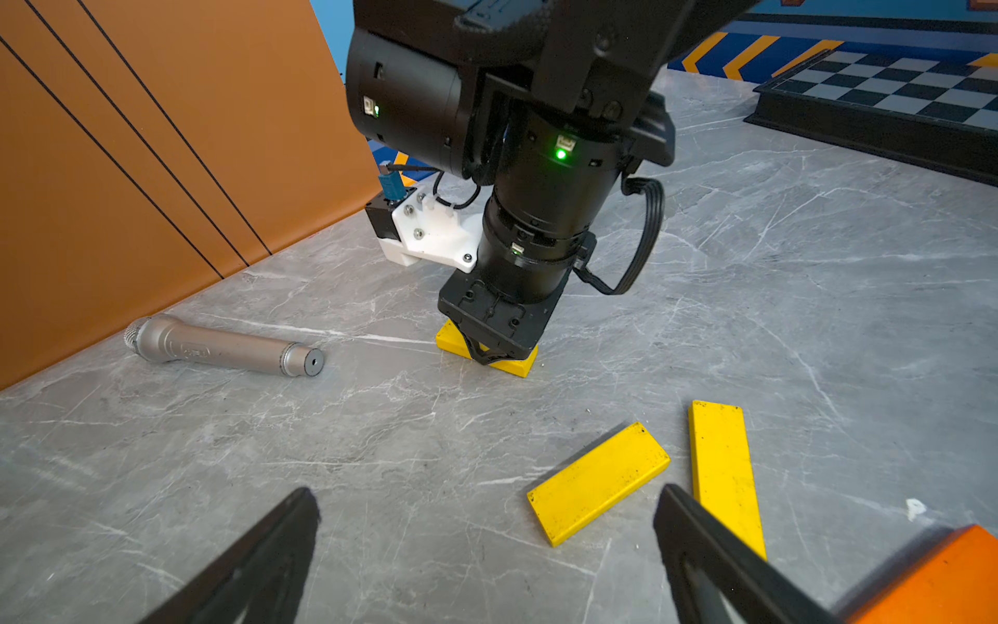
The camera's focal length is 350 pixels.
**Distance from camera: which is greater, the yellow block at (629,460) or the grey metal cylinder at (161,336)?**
grey metal cylinder

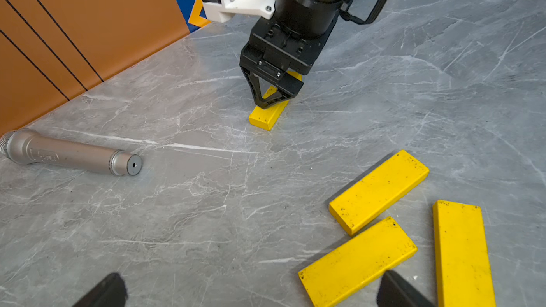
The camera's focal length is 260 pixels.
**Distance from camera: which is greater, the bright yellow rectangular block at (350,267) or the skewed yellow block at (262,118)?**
skewed yellow block

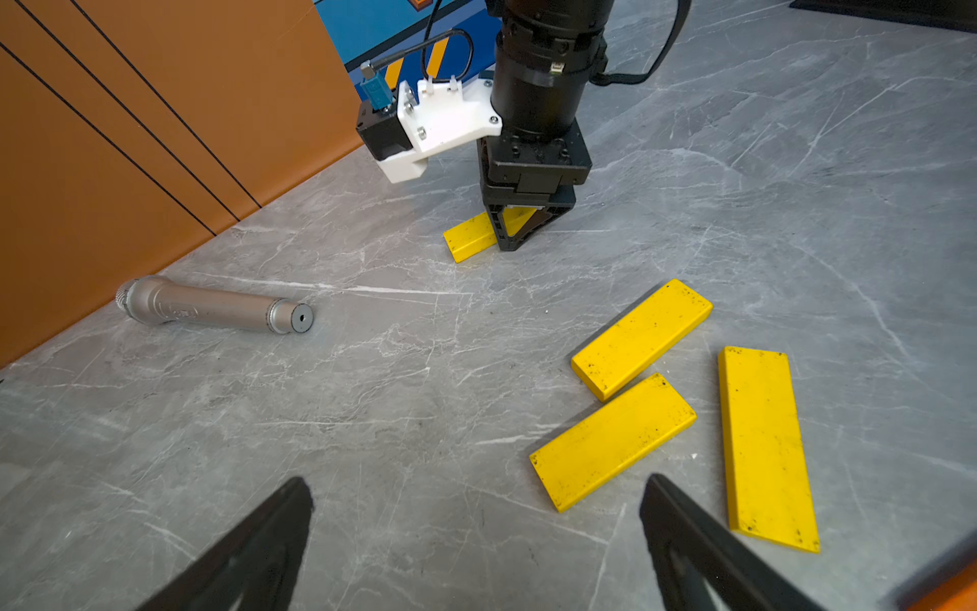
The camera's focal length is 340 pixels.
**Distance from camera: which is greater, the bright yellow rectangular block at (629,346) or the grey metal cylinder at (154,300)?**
grey metal cylinder

